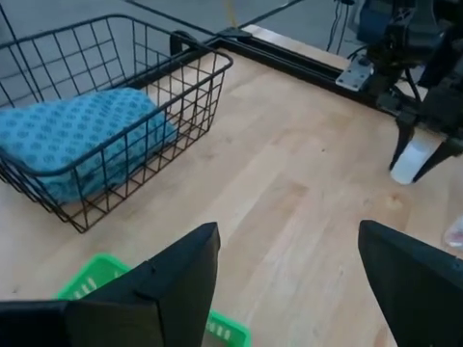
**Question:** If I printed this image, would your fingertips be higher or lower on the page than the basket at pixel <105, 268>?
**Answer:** In the image, the fingertips appear higher than the basket at pixel <105, 268>.

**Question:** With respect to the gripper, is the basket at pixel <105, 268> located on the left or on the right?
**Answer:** Left, that's it.

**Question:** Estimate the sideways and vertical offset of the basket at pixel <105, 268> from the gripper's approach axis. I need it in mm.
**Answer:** Go 145 mm to the left and 111 mm down.

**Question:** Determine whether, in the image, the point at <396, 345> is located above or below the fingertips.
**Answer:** The point at <396, 345> appears below the fingertips in the image.

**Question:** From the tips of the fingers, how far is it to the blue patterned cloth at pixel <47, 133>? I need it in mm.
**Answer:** Something like 329 mm.

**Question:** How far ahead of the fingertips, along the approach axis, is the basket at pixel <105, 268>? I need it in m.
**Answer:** That'd be 0.13 m.

